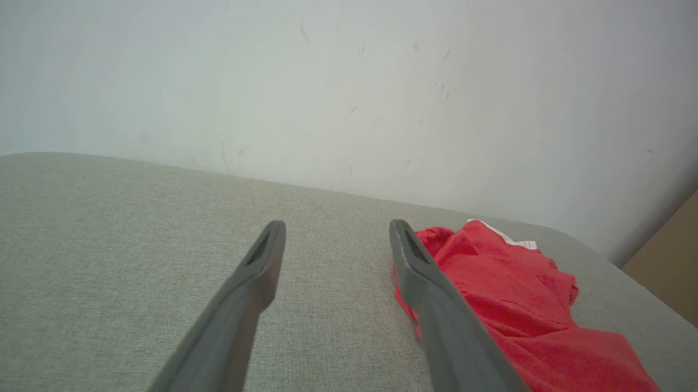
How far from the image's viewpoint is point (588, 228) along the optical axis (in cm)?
80.8

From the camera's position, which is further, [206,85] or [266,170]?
[266,170]

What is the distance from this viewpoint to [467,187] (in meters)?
0.66

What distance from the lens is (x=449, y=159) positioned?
2.002 feet

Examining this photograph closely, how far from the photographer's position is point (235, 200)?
1.134ft

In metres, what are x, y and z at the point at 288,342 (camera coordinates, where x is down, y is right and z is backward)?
(0.112, -0.042, -0.194)

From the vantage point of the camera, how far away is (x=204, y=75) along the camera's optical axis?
45.9cm

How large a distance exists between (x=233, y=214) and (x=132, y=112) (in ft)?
1.11

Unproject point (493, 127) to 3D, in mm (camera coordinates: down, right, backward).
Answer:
(-137, 324, -584)

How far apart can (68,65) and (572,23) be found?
916 mm

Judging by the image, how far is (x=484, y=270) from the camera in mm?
284

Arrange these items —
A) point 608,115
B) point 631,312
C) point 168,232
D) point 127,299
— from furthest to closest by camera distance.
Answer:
point 608,115, point 631,312, point 168,232, point 127,299

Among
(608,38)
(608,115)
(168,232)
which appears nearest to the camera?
(168,232)

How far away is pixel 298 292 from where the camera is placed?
0.23 metres

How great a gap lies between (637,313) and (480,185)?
1.215 ft

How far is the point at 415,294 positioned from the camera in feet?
0.26

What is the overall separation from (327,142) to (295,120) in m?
0.08

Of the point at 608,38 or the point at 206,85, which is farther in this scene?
the point at 608,38

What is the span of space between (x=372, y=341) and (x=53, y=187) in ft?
1.25

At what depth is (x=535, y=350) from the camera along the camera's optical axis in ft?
0.72

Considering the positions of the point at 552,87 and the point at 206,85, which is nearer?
the point at 206,85

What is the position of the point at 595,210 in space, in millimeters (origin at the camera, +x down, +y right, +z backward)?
(62, 746, -770)

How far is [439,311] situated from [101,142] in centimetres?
65.0
